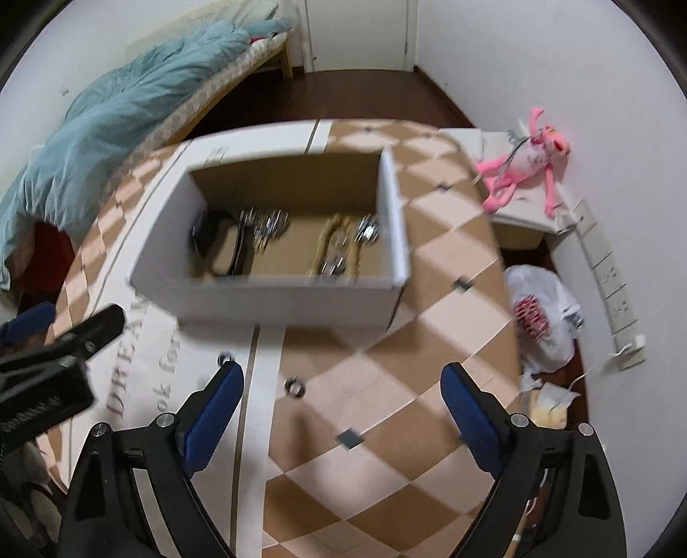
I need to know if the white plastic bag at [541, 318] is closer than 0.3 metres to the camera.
No
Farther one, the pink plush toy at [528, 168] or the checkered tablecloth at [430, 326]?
pink plush toy
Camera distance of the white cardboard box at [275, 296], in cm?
14.3
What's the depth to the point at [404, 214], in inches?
9.4
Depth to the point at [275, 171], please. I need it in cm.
19.9
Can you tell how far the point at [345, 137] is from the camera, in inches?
12.1
